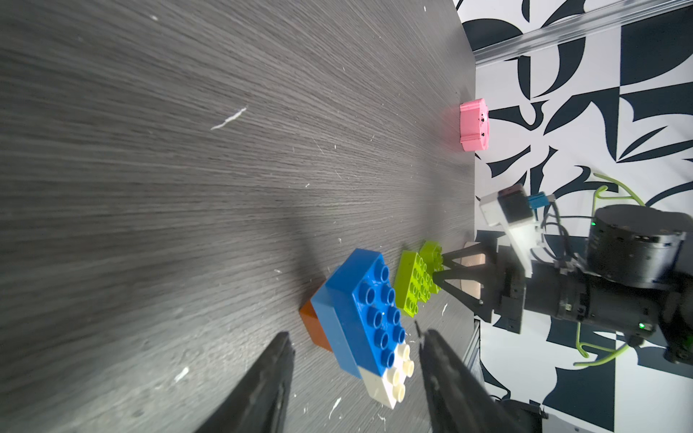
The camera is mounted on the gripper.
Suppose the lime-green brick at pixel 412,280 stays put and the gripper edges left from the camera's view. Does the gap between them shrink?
no
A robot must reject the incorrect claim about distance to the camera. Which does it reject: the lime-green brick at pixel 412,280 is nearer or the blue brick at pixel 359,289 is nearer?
the lime-green brick is nearer
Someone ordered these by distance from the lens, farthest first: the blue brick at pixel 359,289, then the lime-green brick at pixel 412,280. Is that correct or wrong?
wrong
